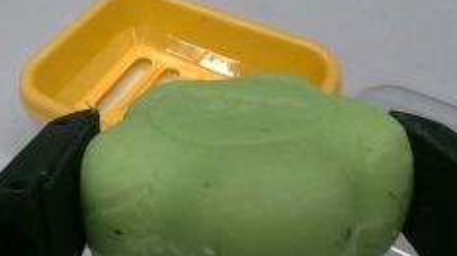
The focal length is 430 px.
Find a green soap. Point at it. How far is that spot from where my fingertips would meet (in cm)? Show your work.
Where the fingertips would meet: pixel (237, 147), depth: about 11.2 cm
Green soap: pixel (247, 176), depth: about 6.6 cm
Ahead = object depth - fingertip depth = 6.6 - 11.2 = -4.6 cm
Right of the fingertips: about -0.2 cm
Down from the fingertips: about 0.2 cm
Total distance = sqrt(ahead^2 + right^2 + down^2) = sqrt((-4.6)^2 + (-0.2)^2 + 0.2^2) = 4.6 cm
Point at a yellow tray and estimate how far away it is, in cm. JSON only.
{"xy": [149, 40], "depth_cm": 23.5}
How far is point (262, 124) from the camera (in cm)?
7.7
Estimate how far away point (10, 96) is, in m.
0.23
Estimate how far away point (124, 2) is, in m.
0.23
